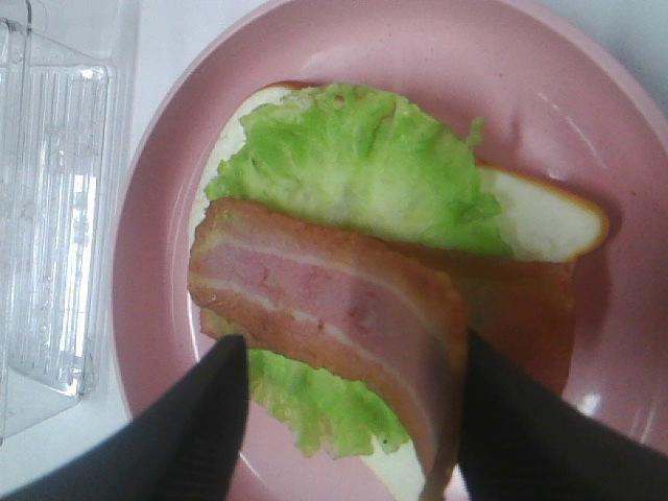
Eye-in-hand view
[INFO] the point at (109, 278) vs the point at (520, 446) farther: The point at (109, 278).
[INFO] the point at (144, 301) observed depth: 215 mm.
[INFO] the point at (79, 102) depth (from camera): 265 mm.
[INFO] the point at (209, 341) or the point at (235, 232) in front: The point at (235, 232).
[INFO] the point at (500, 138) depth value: 162 mm.
